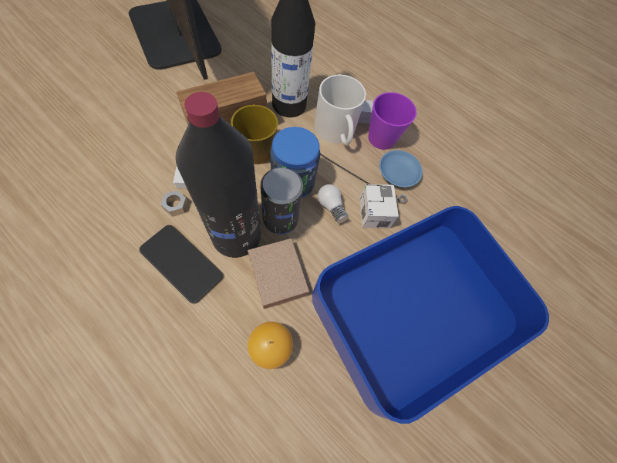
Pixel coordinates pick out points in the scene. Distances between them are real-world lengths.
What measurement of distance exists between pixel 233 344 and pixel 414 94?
0.68m

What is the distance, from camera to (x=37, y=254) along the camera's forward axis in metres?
0.55

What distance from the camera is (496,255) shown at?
56.0cm

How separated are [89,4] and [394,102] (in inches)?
30.80

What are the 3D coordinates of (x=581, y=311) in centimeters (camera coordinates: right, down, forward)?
(49.5, 14.4, 59.4)

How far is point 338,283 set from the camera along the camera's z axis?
0.57 metres

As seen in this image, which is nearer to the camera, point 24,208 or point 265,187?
point 265,187

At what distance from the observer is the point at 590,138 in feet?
2.54

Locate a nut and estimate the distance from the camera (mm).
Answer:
(173, 197), 601 mm

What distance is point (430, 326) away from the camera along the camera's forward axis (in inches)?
21.82

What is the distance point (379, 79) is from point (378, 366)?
64.1 cm

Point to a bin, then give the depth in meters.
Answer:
[426, 312], 0.563 meters

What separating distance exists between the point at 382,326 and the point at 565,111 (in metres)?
0.73

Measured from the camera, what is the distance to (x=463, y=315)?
0.57 metres

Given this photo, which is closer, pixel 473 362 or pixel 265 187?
pixel 265 187

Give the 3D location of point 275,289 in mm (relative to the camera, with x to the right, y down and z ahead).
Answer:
(-53, 94, 531)

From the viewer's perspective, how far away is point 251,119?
63.3cm

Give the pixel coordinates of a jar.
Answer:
(297, 154)

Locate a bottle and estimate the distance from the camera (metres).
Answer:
[220, 177], 0.359 metres

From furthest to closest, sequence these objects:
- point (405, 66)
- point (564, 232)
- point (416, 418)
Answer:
point (405, 66), point (564, 232), point (416, 418)

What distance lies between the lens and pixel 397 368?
522mm
